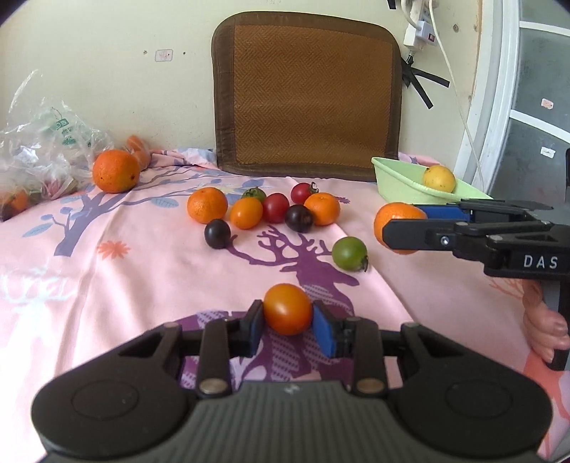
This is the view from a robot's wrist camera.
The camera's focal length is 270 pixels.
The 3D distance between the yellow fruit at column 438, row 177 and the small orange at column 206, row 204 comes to 36.5 cm.
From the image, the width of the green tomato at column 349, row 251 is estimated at 2.9 cm.
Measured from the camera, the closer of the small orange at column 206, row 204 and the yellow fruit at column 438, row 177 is the small orange.
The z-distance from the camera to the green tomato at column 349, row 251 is 21.0 cm.
